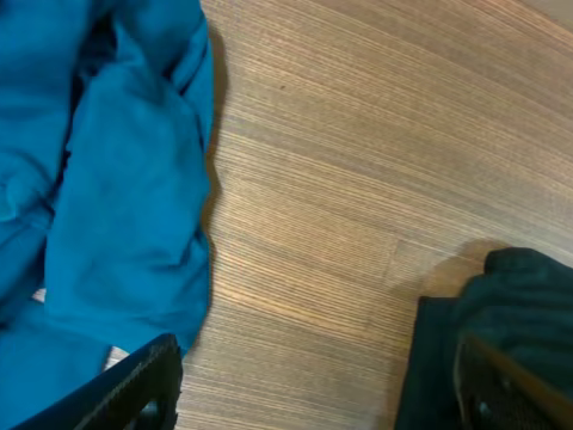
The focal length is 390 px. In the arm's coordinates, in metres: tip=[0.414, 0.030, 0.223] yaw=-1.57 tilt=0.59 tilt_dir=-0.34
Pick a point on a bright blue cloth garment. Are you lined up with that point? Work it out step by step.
Bright blue cloth garment: pixel (75, 77)
Where the gripper would land: (258, 280)
Gap right in the picture ≈ -0.125 m
Gap up in the picture ≈ 0.135 m
Picture right, in the arm's axes = (cos(yaw), sin(yaw)) = (cos(-1.57), sin(-1.57)) = (0.001, -1.000)
Picture up, in the arm's axes = (-sin(yaw), cos(yaw)) = (1.000, 0.001)
Move = gap right · picture right + gap up · picture up = -0.125 · (0.001, -1.000) + 0.135 · (1.000, 0.001) = (0.135, 0.125) m
Goal = tip + move = (0.414, 0.030) + (0.135, 0.125) = (0.549, 0.155) m
Distance to move = √(0.135² + 0.125²) = 0.184 m
Lined up (within 0.02 m)? 0.184 ≥ 0.02, so no
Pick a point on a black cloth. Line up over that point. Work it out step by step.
Black cloth: pixel (534, 306)
Where the gripper would land: (258, 280)
Gap right in the picture ≈ 0.238 m
Gap up in the picture ≈ -0.021 m
Picture right, in the arm's axes = (cos(yaw), sin(yaw)) = (cos(-1.57), sin(-1.57)) = (0.001, -1.000)
Picture up, in the arm's axes = (-sin(yaw), cos(yaw)) = (1.000, 0.001)
Move = gap right · picture right + gap up · picture up = 0.238 · (0.001, -1.000) + (-0.021) · (1.000, 0.001) = (-0.021, -0.238) m
Goal = tip + move = (0.414, 0.030) + (-0.021, -0.238) = (0.393, -0.208) m
Distance to move = √((-0.021)² + (-0.238)²) = 0.239 m
Lined up to begin with (within 0.02 m)? 0.239 ≥ 0.02, so no
